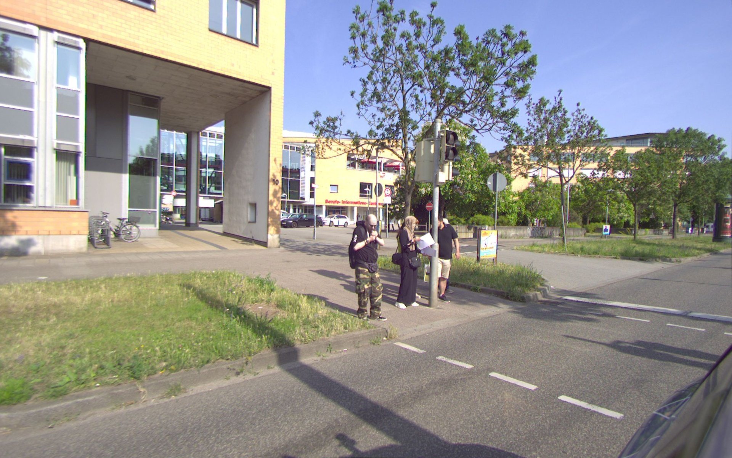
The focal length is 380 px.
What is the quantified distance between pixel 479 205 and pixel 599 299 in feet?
99.1

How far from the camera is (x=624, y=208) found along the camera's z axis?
57122mm

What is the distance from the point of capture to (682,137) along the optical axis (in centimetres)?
3431

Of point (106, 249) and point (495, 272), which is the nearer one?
point (495, 272)

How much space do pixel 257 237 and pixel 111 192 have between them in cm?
652

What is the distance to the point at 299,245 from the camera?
1736 cm

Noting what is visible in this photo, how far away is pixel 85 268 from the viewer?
9327mm

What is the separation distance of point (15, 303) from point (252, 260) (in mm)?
6282

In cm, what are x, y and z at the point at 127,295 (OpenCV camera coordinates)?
(-417, 121, 675)

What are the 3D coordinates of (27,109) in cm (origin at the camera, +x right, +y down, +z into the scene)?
(-973, -323, 1104)

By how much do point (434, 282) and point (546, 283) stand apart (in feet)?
12.6

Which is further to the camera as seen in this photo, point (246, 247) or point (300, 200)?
point (300, 200)

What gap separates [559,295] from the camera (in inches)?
338

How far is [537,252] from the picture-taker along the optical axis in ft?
57.4

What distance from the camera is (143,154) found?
1722 centimetres

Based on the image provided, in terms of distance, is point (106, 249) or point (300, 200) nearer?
point (106, 249)

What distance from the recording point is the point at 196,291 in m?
7.09

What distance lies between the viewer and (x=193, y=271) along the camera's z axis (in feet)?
29.5

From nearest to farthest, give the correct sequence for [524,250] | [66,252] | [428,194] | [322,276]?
[322,276] < [66,252] < [524,250] < [428,194]

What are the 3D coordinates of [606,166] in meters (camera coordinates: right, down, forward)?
(17.94, -4.06, 27.70)

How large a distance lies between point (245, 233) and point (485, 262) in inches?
433

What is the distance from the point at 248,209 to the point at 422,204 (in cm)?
1880

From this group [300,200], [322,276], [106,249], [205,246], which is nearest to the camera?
[322,276]
